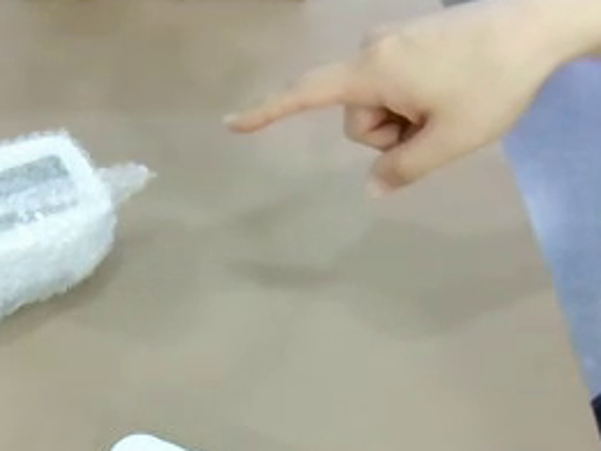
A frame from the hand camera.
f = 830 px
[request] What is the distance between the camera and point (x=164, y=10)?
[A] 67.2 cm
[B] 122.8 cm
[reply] A
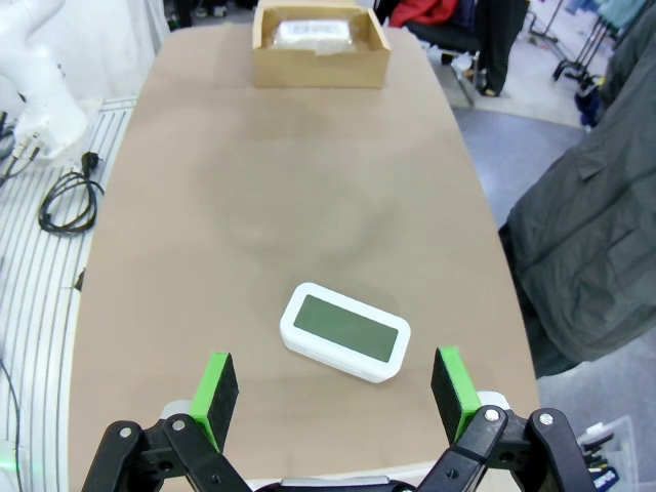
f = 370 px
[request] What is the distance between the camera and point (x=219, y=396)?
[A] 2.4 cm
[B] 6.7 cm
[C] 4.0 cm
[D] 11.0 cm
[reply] D
